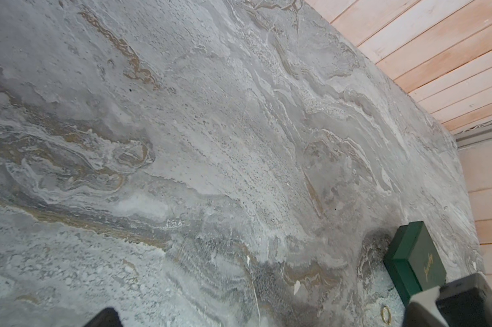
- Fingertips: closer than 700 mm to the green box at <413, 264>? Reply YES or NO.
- YES.
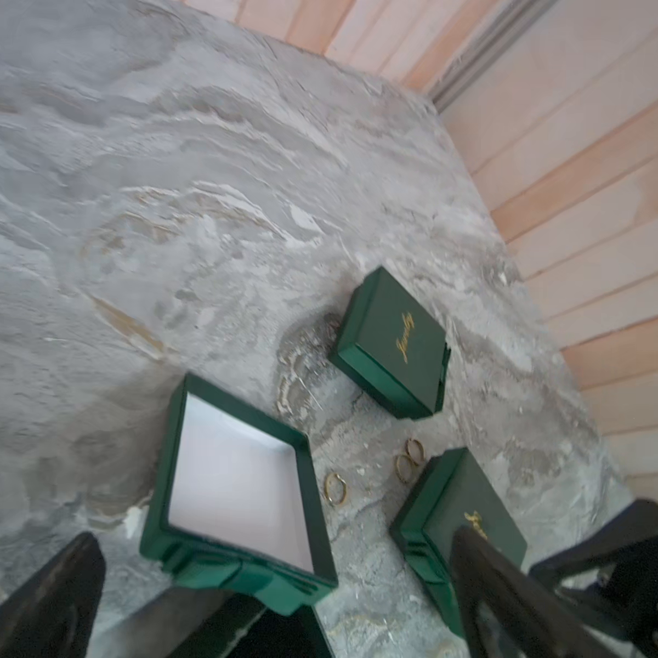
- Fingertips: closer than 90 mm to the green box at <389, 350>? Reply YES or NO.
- NO.
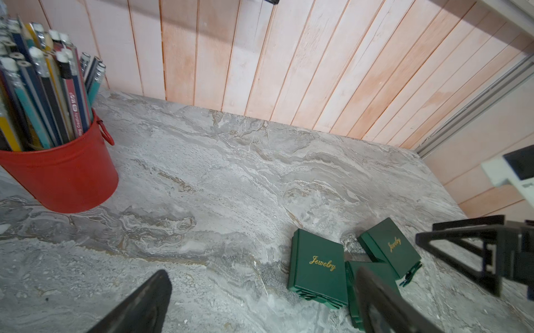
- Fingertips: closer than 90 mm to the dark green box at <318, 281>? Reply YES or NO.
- NO.
